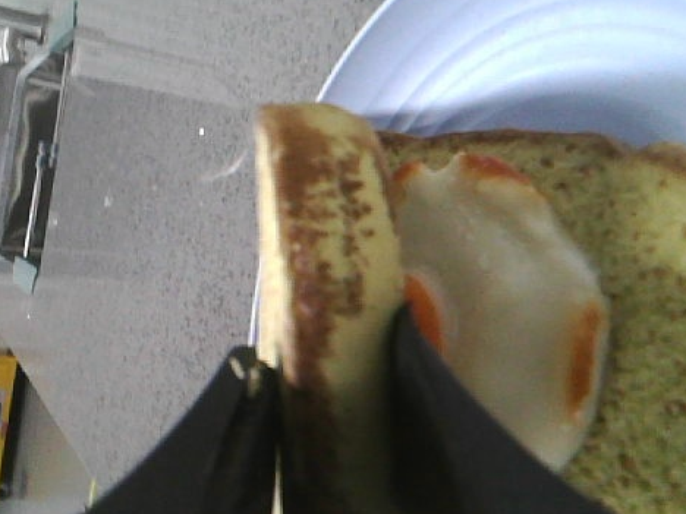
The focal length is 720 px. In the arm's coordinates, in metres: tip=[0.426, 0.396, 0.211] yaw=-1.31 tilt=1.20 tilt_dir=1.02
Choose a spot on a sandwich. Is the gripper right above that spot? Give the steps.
Sandwich: pixel (633, 248)
Spot straight below the gripper: (568, 409)
Error right in the picture ≈ 0.016 m
Error up in the picture ≈ 0.029 m
Picture right, in the arm's axes = (cos(yaw), sin(yaw)) = (cos(-1.31), sin(-1.31)) = (0.258, -0.966)
Picture up, in the arm's axes = (-sin(yaw), cos(yaw)) = (0.966, 0.258)
Move = error right * picture right + error up * picture up = 0.016 * (0.258, -0.966) + 0.029 * (0.966, 0.258) = (0.032, -0.008) m
Goal = tip + move = (0.426, 0.396) + (0.032, -0.008) = (0.458, 0.388) m
Distance to move = sqrt(0.032^2 + (-0.008)^2) = 0.033 m
Lined up (within 0.02 m)? 0.033 >= 0.02, so no
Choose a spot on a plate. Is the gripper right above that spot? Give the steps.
Plate: pixel (623, 16)
Spot straight below the gripper: (568, 409)
Error right in the picture ≈ 0.017 m
Error up in the picture ≈ 0.084 m
Picture right, in the arm's axes = (cos(yaw), sin(yaw)) = (cos(-1.31), sin(-1.31)) = (0.258, -0.966)
Picture up, in the arm's axes = (-sin(yaw), cos(yaw)) = (0.966, 0.258)
Move = error right * picture right + error up * picture up = 0.017 * (0.258, -0.966) + 0.084 * (0.966, 0.258) = (0.086, 0.005) m
Goal = tip + move = (0.426, 0.396) + (0.086, 0.005) = (0.512, 0.401) m
Distance to move = sqrt(0.086^2 + 0.005^2) = 0.086 m
Lined up (within 0.02 m)? 0.086 >= 0.02, so no
